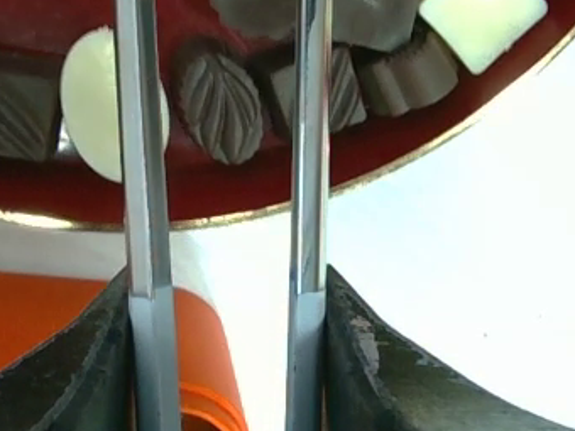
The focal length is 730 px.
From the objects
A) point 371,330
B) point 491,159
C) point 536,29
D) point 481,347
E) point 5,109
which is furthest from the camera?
point 481,347

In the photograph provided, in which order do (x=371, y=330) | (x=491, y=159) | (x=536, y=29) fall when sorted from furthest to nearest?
(x=491, y=159), (x=536, y=29), (x=371, y=330)

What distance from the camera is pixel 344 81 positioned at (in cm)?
19.8

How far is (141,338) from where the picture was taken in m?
0.11

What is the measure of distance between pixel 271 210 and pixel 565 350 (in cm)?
13.8

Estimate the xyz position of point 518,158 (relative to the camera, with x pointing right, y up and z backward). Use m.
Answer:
(0.074, 0.019, -0.239)

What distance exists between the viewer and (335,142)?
206mm

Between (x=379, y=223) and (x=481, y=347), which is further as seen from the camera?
(x=481, y=347)

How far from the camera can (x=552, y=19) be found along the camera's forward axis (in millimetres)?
200

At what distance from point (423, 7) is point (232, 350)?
0.409ft

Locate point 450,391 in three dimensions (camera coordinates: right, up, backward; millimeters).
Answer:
(18, -20, -85)

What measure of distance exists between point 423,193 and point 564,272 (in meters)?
0.06

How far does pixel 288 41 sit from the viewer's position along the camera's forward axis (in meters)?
0.20

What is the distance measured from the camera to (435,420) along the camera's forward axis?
0.07 meters

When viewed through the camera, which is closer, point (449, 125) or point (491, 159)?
point (449, 125)

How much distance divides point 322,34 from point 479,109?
0.10 meters

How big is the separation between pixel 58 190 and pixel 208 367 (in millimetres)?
62

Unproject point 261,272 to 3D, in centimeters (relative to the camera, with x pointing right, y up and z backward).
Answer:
(-0.9, -1.8, -23.7)

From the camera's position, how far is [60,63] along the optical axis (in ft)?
0.62

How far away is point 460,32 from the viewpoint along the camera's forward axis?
0.20 meters

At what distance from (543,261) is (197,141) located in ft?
0.43

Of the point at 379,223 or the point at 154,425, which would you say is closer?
the point at 154,425

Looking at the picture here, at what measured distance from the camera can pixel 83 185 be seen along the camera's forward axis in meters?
0.19
